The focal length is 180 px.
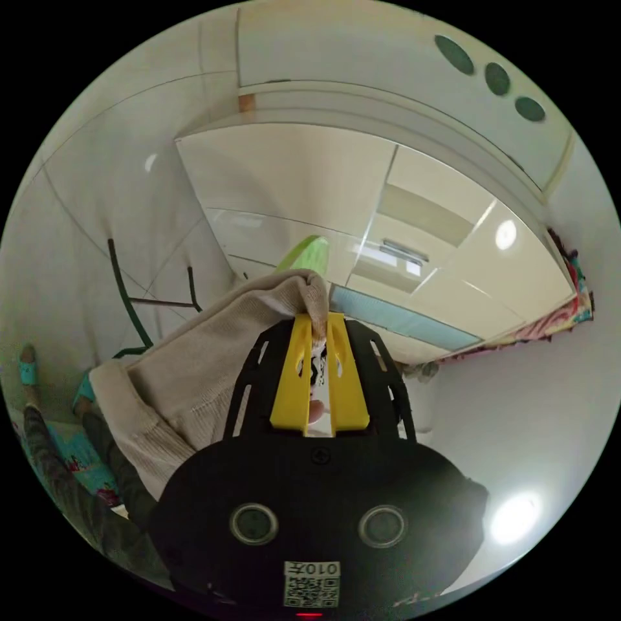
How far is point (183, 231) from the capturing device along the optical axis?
849mm

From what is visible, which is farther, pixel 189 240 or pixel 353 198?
pixel 189 240

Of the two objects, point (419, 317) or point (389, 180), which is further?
point (419, 317)

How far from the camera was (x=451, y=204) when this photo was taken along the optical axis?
47.0 cm

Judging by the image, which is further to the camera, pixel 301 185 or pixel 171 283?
pixel 171 283

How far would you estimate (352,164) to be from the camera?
49.1 cm

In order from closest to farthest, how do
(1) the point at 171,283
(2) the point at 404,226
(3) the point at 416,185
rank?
1. (3) the point at 416,185
2. (2) the point at 404,226
3. (1) the point at 171,283

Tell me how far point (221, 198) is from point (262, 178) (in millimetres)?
320

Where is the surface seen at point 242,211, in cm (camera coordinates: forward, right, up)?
(85.2, -39.5, 57.0)

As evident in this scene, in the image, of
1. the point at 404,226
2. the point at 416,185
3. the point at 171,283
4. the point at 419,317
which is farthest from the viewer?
the point at 419,317

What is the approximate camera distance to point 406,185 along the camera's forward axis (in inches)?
19.31

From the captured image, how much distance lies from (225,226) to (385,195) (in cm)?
95.7

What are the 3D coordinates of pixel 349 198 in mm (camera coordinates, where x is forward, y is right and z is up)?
(628, 140, 470)

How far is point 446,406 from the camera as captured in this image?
7.180ft

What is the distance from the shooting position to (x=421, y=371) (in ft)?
7.308

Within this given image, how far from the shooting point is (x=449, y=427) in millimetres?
1918

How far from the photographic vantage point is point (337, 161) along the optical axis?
1.620 feet

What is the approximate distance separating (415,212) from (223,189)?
906 mm

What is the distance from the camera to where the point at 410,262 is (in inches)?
32.75

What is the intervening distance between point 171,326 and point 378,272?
136.0 centimetres

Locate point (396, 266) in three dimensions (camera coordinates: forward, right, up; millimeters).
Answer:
(898, 443, 266)

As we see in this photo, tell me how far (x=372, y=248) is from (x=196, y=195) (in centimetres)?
105.9

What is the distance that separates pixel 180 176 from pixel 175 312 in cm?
84.3
